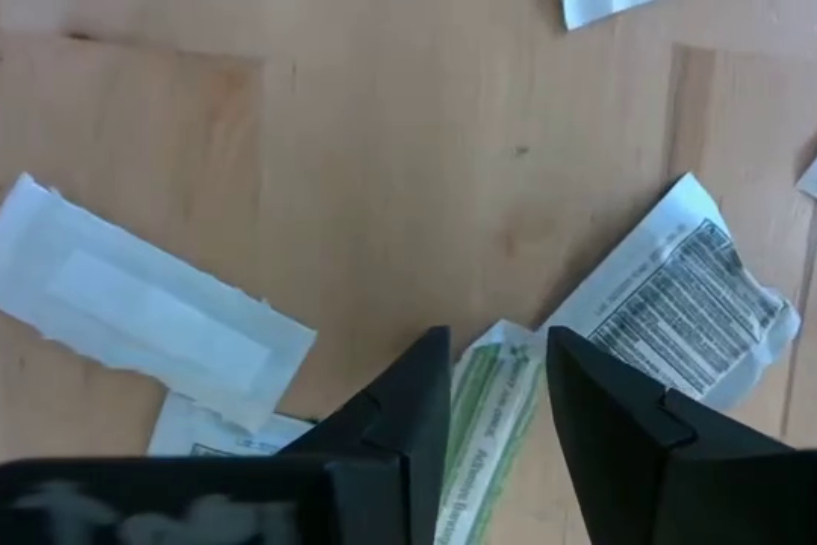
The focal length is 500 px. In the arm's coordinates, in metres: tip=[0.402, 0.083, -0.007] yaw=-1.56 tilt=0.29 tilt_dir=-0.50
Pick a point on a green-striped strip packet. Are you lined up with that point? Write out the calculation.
Green-striped strip packet: pixel (487, 417)
Spot straight below the gripper: (506, 350)
Gap right in the image ≈ -0.004 m
Gap up in the image ≈ -0.015 m
Image right, in the arm's axes = (cos(yaw), sin(yaw)) = (cos(-1.56), sin(-1.56)) = (0.011, -1.000)
Image up, in the arm's axes = (-sin(yaw), cos(yaw)) = (1.000, 0.011)
Move = gap right × image right + gap up × image up = -0.004 × (0.011, -1.000) + (-0.015) × (1.000, 0.011) = (-0.015, 0.004) m
Target = tip + move = (0.402, 0.083) + (-0.015, 0.004) = (0.387, 0.087) m
Distance to move = √((-0.015)² + 0.004²) = 0.016 m
Lined up (within 0.02 m)? 0.016 < 0.02, so yes
